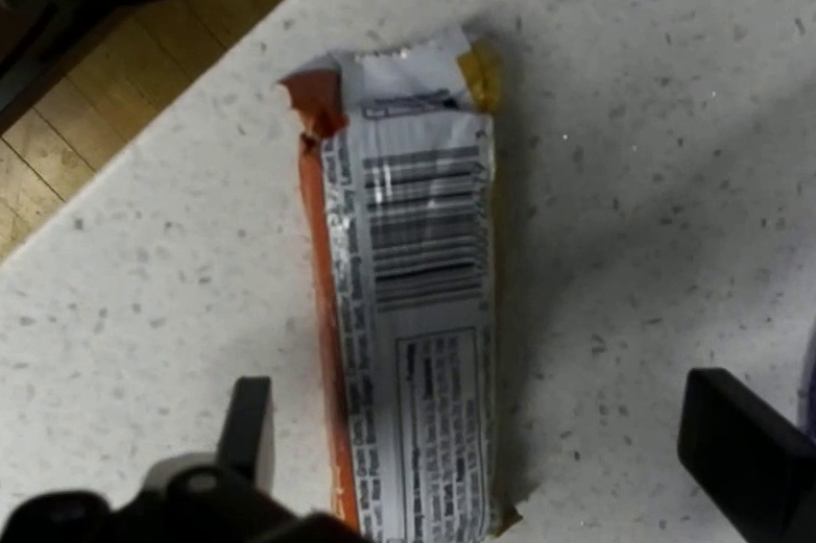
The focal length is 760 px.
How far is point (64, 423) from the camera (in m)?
0.186
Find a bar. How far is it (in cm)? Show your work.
Location: (421, 315)
Edge pixels: (316, 304), (495, 282)
Span in pixels = √((495 − 316)² + (304 − 282)²) = 180 px
Actual span ≈ 3.8 cm
Depth = focal length × actual span ÷ span in pixels = 760 × 3.8 ÷ 180 = 16.0 cm
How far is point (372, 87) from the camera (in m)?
0.164
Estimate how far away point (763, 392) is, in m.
0.202
